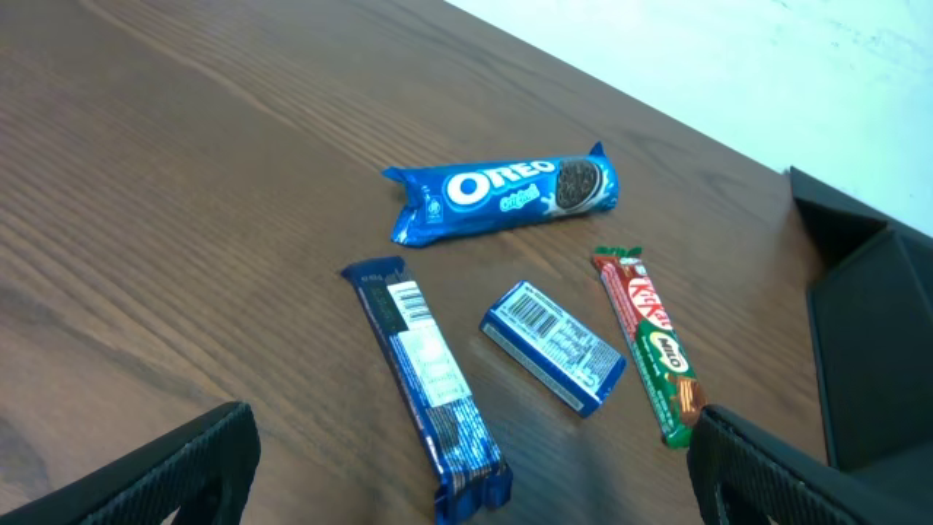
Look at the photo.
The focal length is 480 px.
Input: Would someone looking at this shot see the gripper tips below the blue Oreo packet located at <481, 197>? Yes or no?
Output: Yes
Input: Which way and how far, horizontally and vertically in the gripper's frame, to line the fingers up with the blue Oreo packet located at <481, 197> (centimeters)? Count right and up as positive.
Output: [0.7, -2.2]
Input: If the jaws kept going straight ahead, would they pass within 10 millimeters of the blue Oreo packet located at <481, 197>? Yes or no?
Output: No
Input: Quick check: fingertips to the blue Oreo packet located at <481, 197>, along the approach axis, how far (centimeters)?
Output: 21.7
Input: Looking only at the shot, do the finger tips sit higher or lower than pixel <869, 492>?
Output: Higher
